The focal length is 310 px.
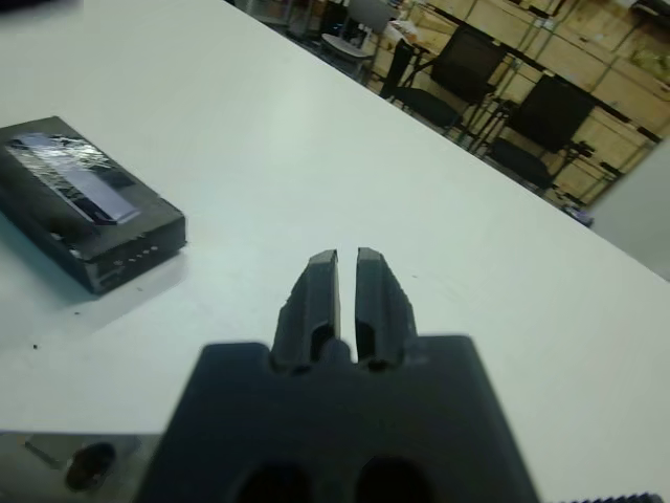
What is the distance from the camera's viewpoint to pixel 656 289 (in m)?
0.46

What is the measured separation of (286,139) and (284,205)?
119 millimetres

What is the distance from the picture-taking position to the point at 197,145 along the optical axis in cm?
27.5

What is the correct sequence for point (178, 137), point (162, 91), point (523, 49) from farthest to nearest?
1. point (523, 49)
2. point (162, 91)
3. point (178, 137)

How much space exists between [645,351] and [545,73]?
2.28 meters

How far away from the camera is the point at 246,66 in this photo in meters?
0.45

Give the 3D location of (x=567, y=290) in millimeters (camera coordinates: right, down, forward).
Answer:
(249, 25, 347)

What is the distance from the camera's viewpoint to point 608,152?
1.98 meters

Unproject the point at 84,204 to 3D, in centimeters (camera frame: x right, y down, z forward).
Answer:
(-13.6, -3.3, 15.9)

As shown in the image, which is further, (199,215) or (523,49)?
(523,49)

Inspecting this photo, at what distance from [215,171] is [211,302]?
135 mm

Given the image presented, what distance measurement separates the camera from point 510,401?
211 millimetres

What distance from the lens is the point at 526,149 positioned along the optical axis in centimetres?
211.1

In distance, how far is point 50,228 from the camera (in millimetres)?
145

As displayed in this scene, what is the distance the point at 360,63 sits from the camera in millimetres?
2238

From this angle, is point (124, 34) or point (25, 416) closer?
point (25, 416)

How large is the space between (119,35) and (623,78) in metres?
2.57

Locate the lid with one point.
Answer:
(72, 180)
